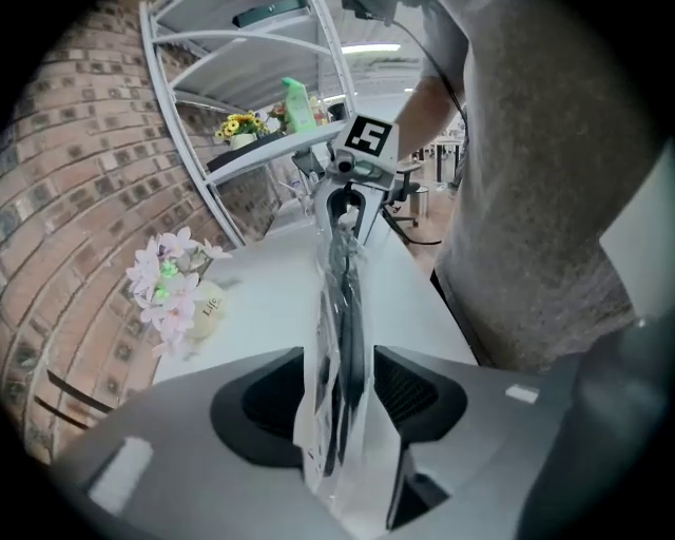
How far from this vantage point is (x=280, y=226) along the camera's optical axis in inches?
36.39

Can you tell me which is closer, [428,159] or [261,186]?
[261,186]

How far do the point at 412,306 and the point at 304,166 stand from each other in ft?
6.150

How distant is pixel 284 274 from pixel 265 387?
0.285 meters

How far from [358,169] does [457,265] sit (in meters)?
0.207

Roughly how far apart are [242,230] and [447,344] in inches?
35.25

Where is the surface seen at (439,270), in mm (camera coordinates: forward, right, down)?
(265, 192, 5)

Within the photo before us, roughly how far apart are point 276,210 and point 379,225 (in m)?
1.102

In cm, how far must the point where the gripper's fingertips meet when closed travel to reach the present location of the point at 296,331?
14.5

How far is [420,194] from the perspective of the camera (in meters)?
1.615

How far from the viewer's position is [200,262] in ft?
0.778

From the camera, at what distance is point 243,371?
6.9cm

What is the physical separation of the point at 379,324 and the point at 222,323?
0.303 meters

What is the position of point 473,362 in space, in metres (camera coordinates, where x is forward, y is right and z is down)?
(0.137, 0.163, 0.113)

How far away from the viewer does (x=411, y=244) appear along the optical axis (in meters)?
1.428

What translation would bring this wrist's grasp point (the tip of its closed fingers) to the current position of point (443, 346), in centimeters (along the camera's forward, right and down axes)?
(5.2, 12.5, 4.4)

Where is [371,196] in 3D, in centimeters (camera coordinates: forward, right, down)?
(21.6, 5.2, -10.3)

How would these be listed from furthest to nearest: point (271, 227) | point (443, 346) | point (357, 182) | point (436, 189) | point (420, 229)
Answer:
point (436, 189)
point (420, 229)
point (271, 227)
point (357, 182)
point (443, 346)

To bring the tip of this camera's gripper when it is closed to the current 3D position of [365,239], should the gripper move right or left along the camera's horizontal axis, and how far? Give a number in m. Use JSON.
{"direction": "right", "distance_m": 0.033}

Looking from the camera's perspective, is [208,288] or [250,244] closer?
[208,288]

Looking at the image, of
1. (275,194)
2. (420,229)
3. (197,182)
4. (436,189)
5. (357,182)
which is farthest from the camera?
(436,189)

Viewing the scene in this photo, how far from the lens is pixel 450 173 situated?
2.660 m

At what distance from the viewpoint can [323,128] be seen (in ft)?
1.307

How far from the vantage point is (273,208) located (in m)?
1.189

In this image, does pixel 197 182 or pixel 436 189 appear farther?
pixel 436 189

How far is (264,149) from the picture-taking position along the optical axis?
416 millimetres

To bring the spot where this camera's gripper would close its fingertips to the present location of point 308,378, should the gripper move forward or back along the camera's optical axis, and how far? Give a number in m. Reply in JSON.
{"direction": "forward", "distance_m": 0.066}
